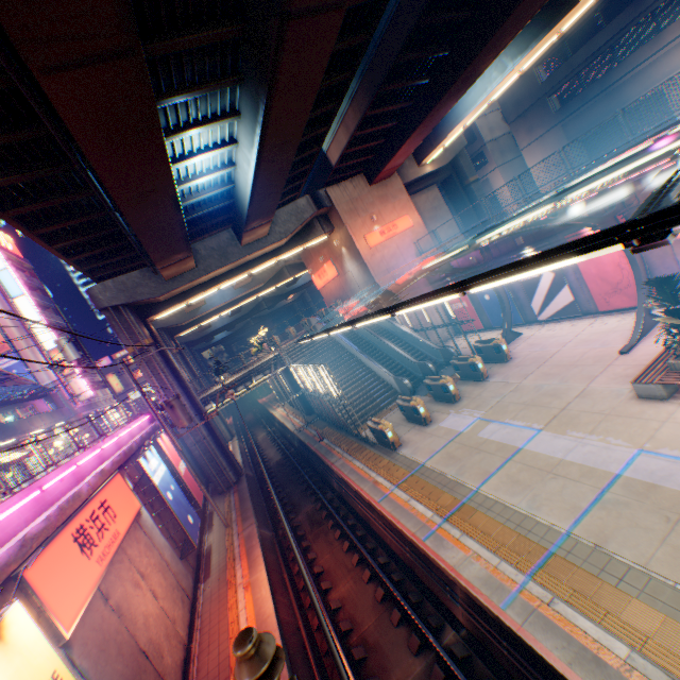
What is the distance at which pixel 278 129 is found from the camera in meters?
12.6

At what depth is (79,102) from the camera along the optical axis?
7504 millimetres

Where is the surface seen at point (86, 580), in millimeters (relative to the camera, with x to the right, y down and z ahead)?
(-5904, 5607, 7922)

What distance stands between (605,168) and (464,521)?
32.8 ft

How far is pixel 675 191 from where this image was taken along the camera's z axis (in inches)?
119

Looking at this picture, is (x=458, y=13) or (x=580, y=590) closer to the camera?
(x=580, y=590)

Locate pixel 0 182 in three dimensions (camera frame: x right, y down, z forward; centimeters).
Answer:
(-1018, -473, 1020)

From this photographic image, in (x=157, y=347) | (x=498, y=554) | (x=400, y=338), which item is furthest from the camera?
(x=400, y=338)

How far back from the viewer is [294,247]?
26.3m

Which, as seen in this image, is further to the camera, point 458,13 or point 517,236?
point 517,236

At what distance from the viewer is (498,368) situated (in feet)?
59.5

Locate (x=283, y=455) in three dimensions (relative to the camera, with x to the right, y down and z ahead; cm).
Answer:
(-454, 921, 2717)

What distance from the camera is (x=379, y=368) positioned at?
75.4 feet

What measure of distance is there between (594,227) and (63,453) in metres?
42.8

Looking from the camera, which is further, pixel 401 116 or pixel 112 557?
pixel 401 116

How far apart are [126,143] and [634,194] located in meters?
18.5

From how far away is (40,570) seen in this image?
690 cm

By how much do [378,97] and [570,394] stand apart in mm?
17267

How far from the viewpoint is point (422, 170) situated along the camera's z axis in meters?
29.0

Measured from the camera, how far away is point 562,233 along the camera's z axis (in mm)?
17094

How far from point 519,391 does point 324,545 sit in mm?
10573

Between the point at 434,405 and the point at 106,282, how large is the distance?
67.8 ft

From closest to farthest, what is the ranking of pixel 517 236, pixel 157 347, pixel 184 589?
pixel 184 589 → pixel 517 236 → pixel 157 347
